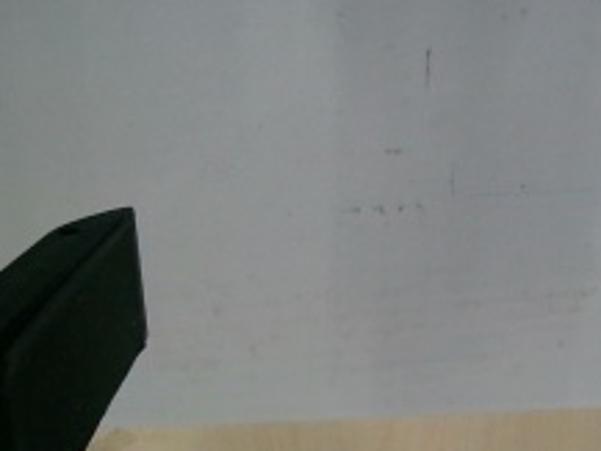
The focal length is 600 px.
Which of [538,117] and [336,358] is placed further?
[336,358]

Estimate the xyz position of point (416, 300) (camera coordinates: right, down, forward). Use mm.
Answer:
(57, 36, 292)

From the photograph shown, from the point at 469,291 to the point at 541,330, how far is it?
0.045 m

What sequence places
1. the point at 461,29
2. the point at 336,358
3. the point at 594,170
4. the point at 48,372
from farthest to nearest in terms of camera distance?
the point at 336,358
the point at 594,170
the point at 461,29
the point at 48,372

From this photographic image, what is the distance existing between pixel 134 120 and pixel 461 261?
16.2cm

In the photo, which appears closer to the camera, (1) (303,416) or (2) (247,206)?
(2) (247,206)

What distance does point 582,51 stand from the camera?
24.8 cm

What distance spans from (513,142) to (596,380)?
14.0 cm

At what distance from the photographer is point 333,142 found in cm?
26.5

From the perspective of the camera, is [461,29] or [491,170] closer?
[461,29]

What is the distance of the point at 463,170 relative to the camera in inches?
10.57

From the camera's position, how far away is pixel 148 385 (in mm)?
311

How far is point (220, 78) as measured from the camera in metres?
0.256

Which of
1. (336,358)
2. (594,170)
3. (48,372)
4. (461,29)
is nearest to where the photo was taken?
(48,372)

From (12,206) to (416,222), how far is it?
0.600 feet

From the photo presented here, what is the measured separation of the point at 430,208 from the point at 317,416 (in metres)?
0.125

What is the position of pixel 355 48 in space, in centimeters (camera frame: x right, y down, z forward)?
(2.4, -7.5, 25.0)

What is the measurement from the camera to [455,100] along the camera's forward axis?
0.843 feet

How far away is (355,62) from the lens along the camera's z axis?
252mm

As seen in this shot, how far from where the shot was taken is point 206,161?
0.882 feet

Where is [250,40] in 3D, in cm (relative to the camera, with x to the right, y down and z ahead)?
(-2.0, -7.7, 25.0)

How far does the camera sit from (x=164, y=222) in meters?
0.280

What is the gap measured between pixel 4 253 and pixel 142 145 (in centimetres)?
8.5
